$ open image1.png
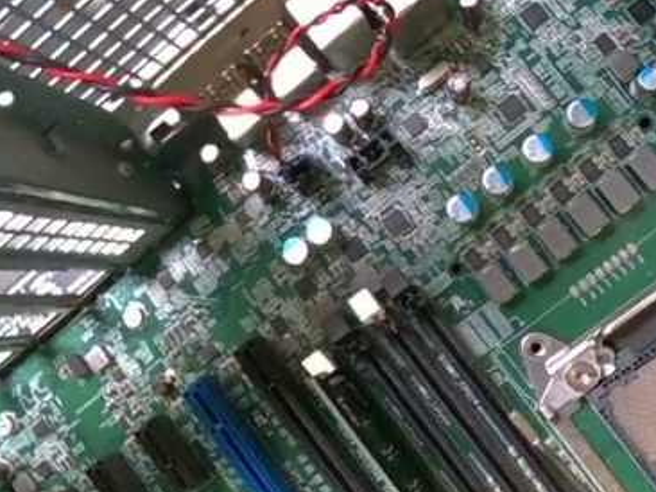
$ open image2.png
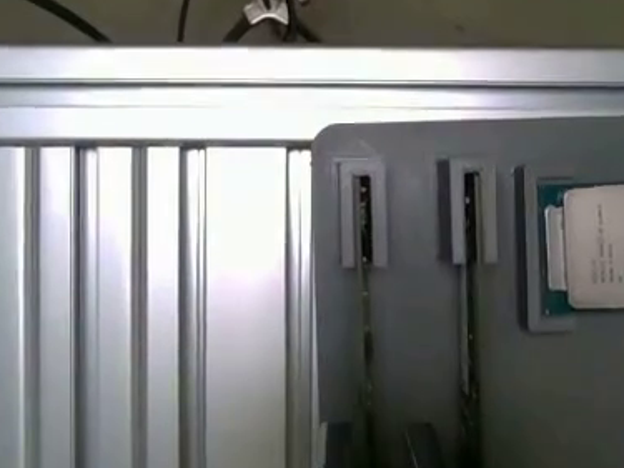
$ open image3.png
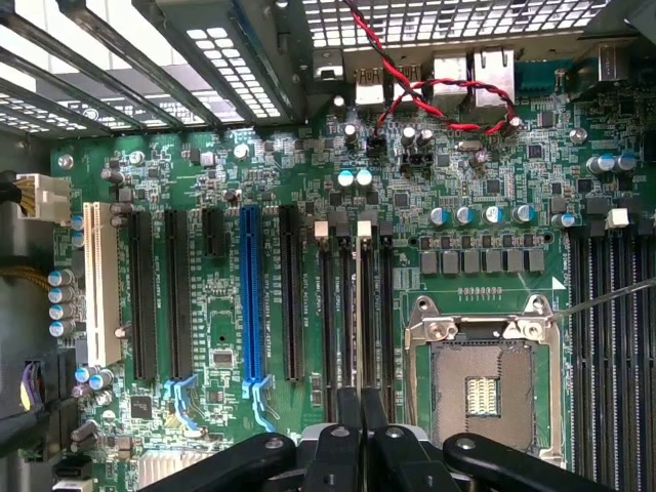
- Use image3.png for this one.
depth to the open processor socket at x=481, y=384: 8.0 inches
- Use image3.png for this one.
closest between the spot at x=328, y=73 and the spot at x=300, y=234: The spot at x=328, y=73
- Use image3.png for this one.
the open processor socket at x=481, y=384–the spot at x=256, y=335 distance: 4.6 inches
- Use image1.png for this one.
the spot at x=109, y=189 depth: 7.4 inches
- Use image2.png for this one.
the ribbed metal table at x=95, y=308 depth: 9.7 inches
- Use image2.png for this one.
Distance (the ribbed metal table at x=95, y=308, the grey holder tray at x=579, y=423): 7.2 inches
